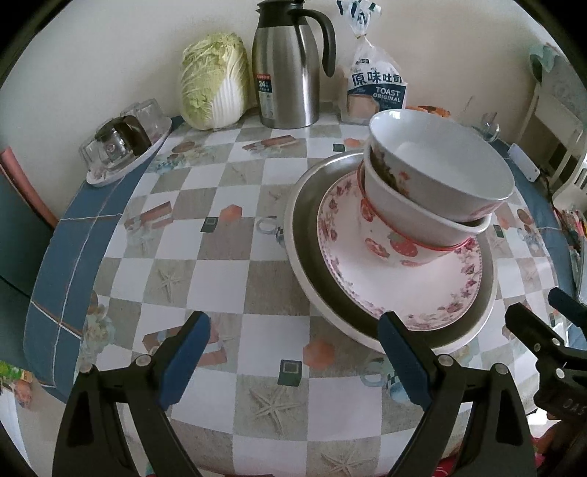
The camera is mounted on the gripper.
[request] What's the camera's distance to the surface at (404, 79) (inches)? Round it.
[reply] 15 in.
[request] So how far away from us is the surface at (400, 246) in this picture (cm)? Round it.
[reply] 16 cm.
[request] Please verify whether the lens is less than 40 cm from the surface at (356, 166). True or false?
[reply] True.
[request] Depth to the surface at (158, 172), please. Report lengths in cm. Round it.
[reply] 35 cm.
